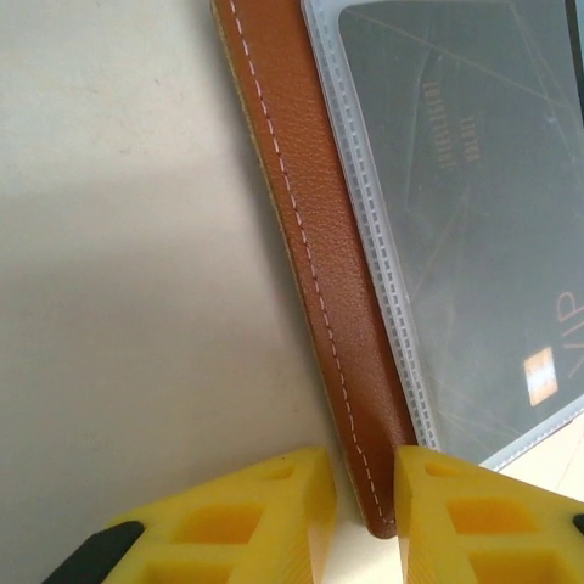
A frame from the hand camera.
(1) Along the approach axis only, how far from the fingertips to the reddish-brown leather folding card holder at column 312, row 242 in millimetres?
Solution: approx. 6 mm
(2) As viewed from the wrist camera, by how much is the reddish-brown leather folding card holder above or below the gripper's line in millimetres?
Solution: up by 45 mm
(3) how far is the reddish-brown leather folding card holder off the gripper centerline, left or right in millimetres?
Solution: left by 8 mm
